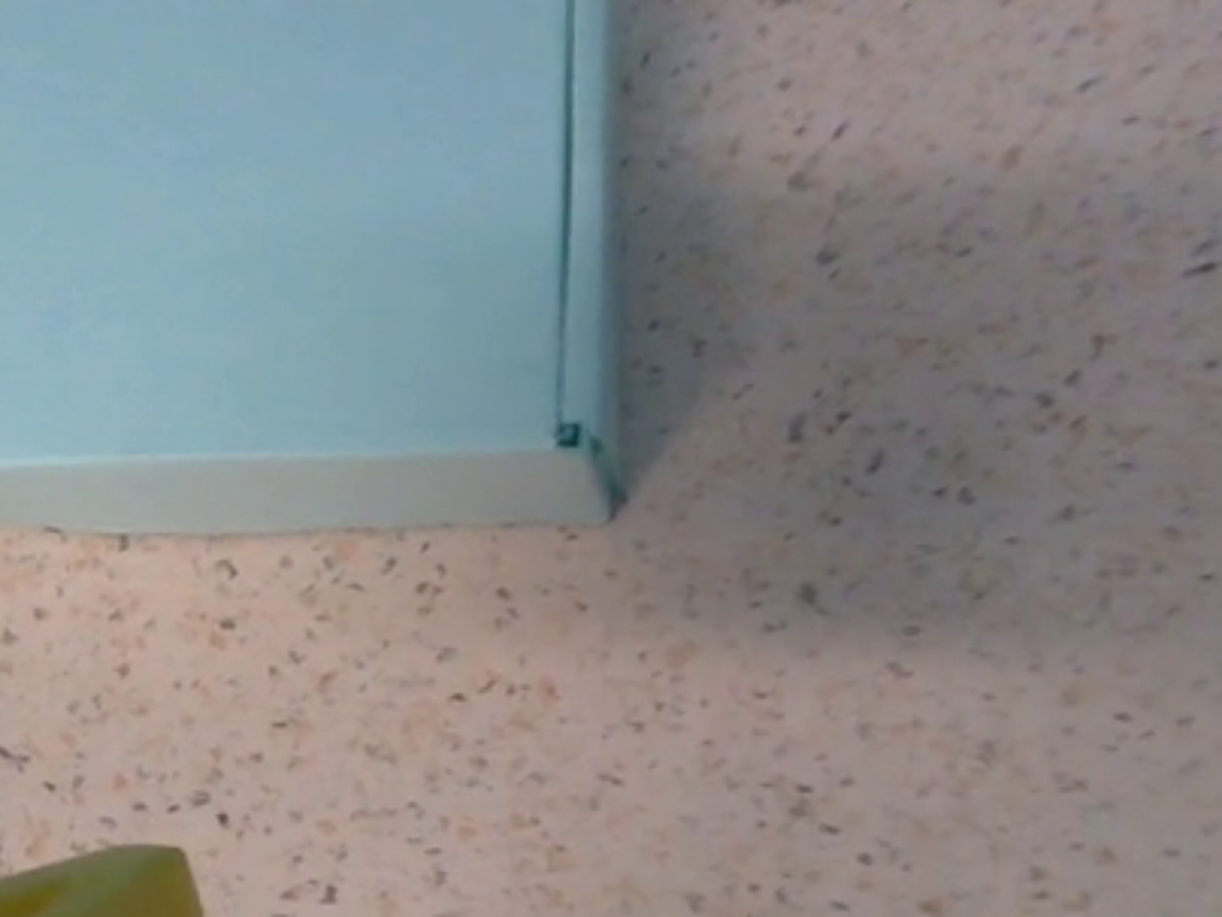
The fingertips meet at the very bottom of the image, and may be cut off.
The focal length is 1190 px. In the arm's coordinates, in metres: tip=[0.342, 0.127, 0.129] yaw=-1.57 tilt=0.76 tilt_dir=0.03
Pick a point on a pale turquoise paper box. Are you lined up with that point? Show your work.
Pale turquoise paper box: pixel (143, 228)
Going straight down, the gripper lands at: (741, 868)
Gap right in the image ≈ -0.098 m
Gap up in the image ≈ 0.104 m
Image right, in the arm's axes = (cos(yaw), sin(yaw)) = (cos(-1.57), sin(-1.57)) = (0.001, -1.000)
Image up, in the arm's axes = (-sin(yaw), cos(yaw)) = (1.000, 0.001)
Move = gap right × image right + gap up × image up = -0.098 × (0.001, -1.000) + 0.104 × (1.000, 0.001) = (0.104, 0.098) m
New position = tip + move = (0.342, 0.127) + (0.104, 0.098) = (0.446, 0.225) m
Distance to move = √(0.104² + 0.098²) = 0.143 m
Lined up (within 0.02 m)? 0.143 ≥ 0.02, so no
